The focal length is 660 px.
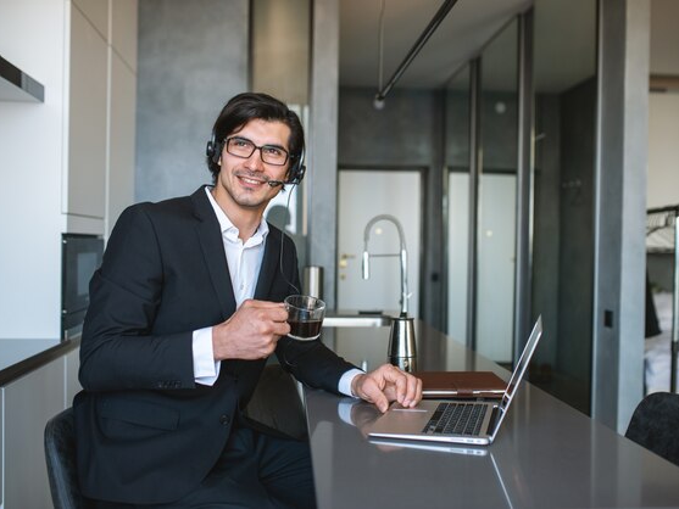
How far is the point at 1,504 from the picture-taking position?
6.72 feet

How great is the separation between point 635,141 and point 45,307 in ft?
9.62

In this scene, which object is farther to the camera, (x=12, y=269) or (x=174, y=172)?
(x=174, y=172)

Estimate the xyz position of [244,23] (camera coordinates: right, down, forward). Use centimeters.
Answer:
(-57, -139, 399)

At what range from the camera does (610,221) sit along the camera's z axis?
3557mm

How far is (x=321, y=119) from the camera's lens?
3.93 m

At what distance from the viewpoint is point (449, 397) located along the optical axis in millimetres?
1648

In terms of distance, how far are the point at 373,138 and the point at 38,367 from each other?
519cm

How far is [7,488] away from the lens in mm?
2089

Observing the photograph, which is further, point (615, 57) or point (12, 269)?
point (615, 57)

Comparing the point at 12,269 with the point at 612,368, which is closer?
the point at 12,269

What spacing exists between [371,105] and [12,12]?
187 inches

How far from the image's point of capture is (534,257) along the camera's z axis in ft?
15.7

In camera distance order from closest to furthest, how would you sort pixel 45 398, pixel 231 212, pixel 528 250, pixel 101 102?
pixel 231 212 < pixel 45 398 < pixel 101 102 < pixel 528 250

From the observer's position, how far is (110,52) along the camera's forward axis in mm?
3399

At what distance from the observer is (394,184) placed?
23.7 feet

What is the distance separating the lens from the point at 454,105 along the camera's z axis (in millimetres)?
6756

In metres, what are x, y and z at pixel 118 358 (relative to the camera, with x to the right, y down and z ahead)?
(-0.45, 0.21, 1.35)

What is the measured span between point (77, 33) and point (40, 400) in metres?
1.54

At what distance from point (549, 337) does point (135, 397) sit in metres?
3.41

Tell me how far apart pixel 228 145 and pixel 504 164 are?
4053 mm

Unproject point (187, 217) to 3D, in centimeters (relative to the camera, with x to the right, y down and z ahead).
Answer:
(-36, -9, 156)

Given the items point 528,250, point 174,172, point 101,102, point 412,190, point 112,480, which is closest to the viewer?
point 112,480
